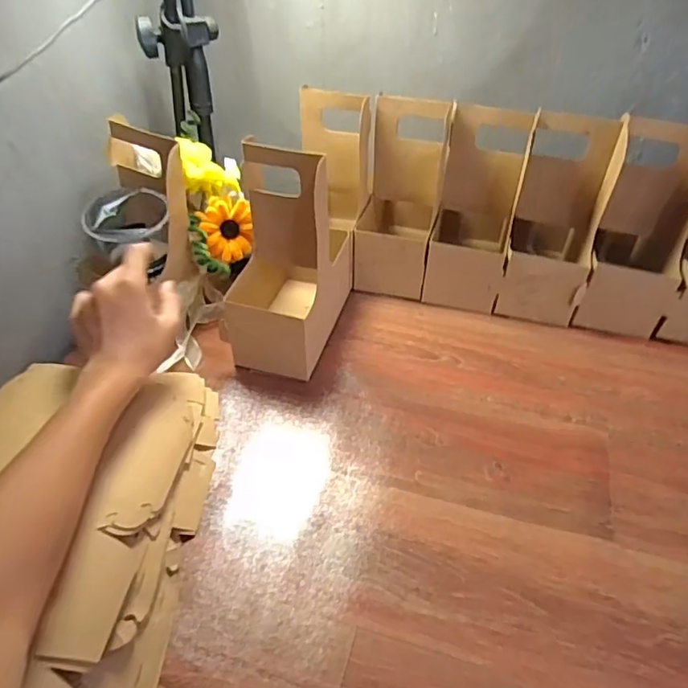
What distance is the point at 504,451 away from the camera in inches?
21.12

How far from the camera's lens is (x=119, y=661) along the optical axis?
37.8cm

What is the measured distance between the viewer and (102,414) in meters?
0.431

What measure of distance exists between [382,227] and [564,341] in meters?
0.341

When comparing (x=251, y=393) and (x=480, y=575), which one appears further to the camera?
(x=251, y=393)

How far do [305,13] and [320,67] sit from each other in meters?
0.066

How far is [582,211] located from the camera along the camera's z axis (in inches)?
26.63

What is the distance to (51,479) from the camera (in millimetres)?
363

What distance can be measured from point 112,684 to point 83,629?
4.6cm

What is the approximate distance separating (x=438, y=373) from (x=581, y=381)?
6.25 inches

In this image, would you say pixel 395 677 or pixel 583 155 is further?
pixel 583 155

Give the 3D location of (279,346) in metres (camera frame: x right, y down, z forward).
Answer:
(-0.070, 0.003, 0.588)

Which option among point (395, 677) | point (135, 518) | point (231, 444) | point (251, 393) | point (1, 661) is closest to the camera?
point (1, 661)

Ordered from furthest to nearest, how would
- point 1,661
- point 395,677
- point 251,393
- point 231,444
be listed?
point 251,393 → point 231,444 → point 395,677 → point 1,661

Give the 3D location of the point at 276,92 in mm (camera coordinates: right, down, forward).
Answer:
(-97, -363, 785)

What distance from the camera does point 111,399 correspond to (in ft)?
1.456

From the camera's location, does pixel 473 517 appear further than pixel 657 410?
No

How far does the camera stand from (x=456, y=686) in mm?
385

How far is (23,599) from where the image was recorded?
295 millimetres

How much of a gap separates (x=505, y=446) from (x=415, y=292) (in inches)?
9.93

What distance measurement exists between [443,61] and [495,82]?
0.236 feet

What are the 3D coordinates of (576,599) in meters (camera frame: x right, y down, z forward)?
(0.181, 0.199, 0.425)

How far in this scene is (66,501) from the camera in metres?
0.366
